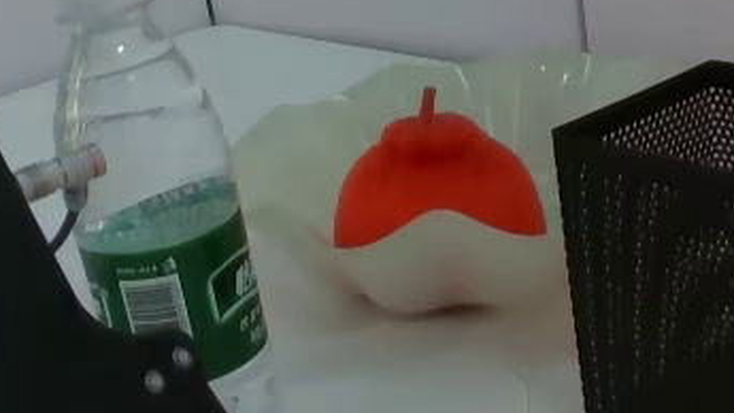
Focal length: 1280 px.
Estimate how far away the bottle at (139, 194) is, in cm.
44.1
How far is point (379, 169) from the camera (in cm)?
52.8
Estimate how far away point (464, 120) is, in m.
0.533
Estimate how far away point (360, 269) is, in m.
0.492
